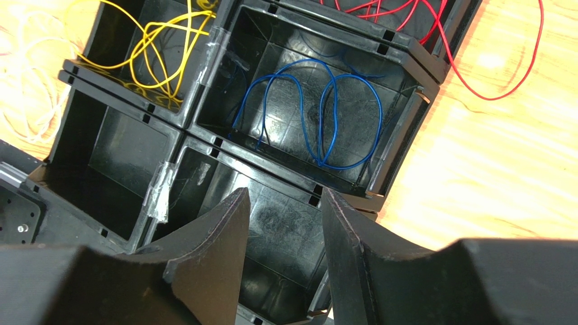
Measure how far the black tray @ x=406, y=87 is from the gripper's fingertips. Use mm. Format: JSON Answer: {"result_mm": 168}
